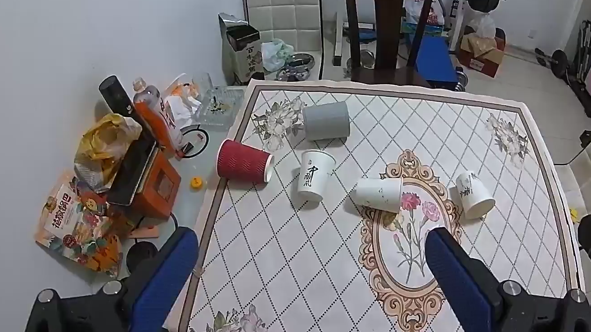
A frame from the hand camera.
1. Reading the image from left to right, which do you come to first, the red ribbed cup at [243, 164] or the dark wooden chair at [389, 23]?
the red ribbed cup
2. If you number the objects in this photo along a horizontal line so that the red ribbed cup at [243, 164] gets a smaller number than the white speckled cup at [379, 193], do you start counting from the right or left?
left
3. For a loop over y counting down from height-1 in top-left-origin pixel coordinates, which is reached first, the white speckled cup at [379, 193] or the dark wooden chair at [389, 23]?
the white speckled cup
